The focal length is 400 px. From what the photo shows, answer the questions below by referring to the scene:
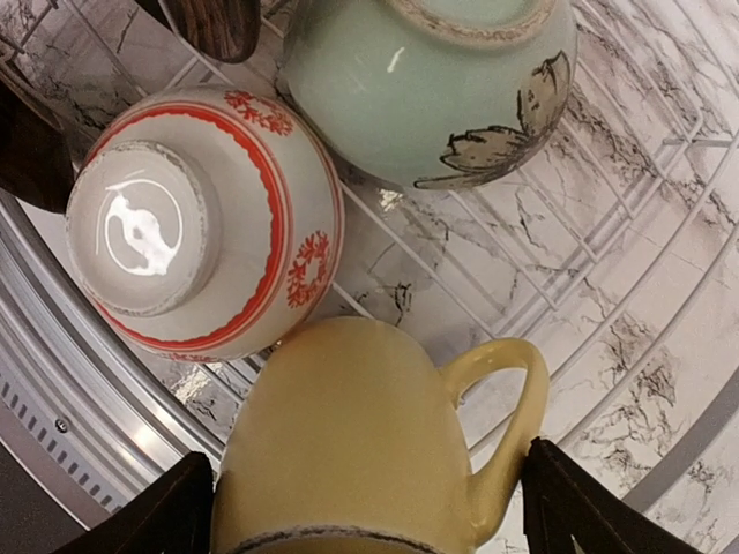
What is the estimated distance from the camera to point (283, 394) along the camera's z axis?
0.333 feet

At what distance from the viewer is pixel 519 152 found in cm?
12.2

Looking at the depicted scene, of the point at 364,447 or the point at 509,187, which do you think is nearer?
the point at 364,447

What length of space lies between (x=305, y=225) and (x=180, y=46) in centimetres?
13.4

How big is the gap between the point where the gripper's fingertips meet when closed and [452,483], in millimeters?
25

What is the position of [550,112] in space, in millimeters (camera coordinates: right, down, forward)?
(61, -52, 111)

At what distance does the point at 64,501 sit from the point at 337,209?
30.3 centimetres

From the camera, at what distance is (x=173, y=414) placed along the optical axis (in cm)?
19.4

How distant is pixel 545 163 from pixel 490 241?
48 millimetres

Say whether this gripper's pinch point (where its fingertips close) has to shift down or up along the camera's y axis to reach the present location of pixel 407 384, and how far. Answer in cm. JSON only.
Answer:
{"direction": "up", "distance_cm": 2.2}

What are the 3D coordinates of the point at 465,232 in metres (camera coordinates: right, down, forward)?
(0.049, -0.019, 0.179)

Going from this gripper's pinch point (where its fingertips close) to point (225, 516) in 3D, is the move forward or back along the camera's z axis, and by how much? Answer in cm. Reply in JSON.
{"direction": "back", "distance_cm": 2.2}

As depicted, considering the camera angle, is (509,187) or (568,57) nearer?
(568,57)

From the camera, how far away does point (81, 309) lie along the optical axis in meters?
0.185

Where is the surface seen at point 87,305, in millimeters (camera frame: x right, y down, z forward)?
(-152, 17, 185)

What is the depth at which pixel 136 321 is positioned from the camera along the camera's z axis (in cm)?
10.7

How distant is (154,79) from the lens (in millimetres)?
167

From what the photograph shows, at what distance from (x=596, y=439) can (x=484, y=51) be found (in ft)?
0.726

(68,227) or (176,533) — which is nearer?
(176,533)

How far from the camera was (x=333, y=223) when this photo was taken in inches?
5.14

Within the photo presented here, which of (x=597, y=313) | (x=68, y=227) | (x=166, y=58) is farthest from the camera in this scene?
(x=597, y=313)

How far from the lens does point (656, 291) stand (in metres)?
0.184

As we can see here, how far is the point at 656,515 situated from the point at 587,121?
11.71 inches

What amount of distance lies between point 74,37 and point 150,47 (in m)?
0.061

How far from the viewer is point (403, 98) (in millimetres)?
106

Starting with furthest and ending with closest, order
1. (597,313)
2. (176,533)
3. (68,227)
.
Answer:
(597,313)
(68,227)
(176,533)

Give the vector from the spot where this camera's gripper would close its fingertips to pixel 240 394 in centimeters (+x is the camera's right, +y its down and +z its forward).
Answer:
(-6.3, 1.0, 9.8)
